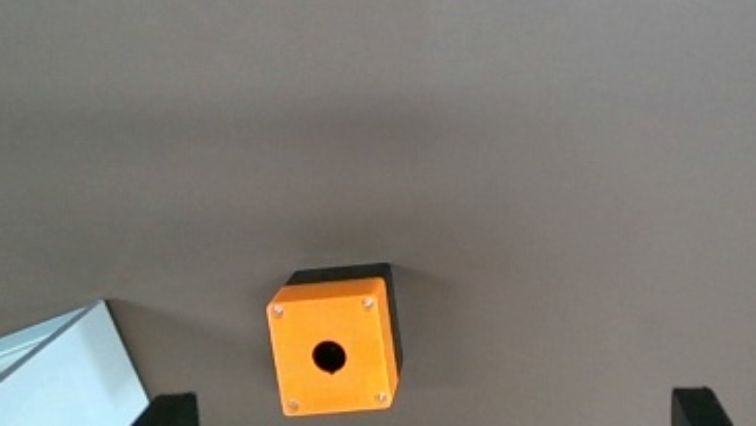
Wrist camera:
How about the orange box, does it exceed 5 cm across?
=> Yes.
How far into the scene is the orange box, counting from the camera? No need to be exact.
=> 51 cm.
